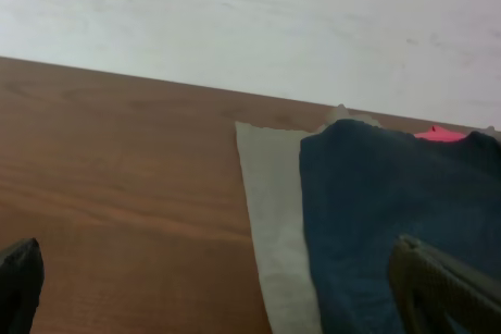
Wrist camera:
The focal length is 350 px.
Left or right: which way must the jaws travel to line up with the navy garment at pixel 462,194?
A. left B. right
B.
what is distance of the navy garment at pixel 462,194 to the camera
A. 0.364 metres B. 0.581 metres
A.
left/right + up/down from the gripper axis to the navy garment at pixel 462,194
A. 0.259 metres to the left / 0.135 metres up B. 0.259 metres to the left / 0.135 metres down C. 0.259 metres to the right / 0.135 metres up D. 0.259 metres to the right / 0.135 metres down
D.
